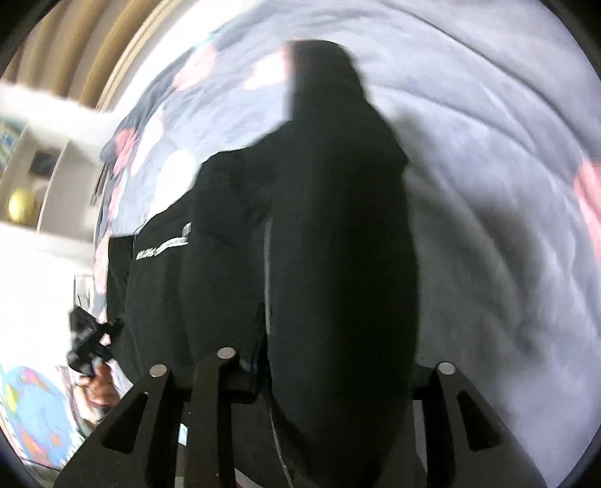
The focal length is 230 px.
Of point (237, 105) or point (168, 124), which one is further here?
point (168, 124)

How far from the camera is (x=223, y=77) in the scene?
0.51m

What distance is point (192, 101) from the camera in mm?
575

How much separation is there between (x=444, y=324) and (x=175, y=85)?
111.5 cm

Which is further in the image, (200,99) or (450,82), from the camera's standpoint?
(200,99)

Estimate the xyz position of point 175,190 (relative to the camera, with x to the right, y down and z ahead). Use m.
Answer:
(-0.358, -0.164, 0.543)

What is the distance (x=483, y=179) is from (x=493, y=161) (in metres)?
0.03

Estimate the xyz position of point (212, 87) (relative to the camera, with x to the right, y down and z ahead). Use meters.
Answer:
(-0.282, -0.492, 0.526)

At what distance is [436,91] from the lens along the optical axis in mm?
233

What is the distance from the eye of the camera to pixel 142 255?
298 millimetres

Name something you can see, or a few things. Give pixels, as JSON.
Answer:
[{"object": "white shelf", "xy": [45, 157]}]

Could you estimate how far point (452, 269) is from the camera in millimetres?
193

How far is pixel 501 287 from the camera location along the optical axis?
16.1cm

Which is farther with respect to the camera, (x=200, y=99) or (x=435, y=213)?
(x=200, y=99)

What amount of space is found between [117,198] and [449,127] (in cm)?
130.3

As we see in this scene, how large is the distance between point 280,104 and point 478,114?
0.35m

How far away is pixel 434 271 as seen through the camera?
200 mm

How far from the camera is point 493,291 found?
0.17 metres
